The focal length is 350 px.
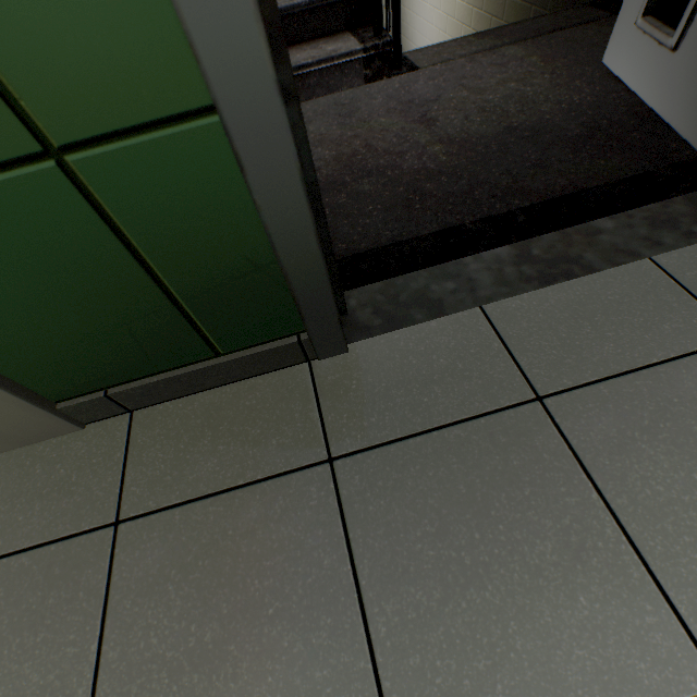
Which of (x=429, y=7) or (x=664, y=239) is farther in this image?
(x=429, y=7)

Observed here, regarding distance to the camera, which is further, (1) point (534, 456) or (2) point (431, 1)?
(2) point (431, 1)

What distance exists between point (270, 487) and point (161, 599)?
11.2 inches

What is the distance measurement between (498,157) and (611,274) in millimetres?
693

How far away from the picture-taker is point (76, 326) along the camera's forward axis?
2.31 ft

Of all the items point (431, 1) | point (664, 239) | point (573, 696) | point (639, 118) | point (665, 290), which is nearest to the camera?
point (573, 696)

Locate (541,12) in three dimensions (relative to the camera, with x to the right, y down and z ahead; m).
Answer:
(1.49, -2.59, 2.69)

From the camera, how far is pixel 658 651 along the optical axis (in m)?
0.55

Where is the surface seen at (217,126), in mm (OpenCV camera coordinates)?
(-185, -312, 491)

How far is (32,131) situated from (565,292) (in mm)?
1137

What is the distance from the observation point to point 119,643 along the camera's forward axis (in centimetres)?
66

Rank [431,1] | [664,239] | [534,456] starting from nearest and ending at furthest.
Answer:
1. [534,456]
2. [664,239]
3. [431,1]

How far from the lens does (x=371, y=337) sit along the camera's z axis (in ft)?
3.19

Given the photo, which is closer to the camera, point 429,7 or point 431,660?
point 431,660

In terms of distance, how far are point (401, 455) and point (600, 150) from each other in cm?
138

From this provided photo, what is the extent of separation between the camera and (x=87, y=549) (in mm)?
763

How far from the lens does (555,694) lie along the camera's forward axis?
1.77 ft

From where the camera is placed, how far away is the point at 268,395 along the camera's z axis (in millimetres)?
915

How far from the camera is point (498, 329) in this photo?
36.5 inches

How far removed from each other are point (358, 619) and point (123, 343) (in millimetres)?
731

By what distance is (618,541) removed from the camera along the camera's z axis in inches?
25.0

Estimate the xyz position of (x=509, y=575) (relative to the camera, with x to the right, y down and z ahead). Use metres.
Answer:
(0.29, 0.41, 0.63)

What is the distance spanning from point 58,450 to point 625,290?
5.14ft
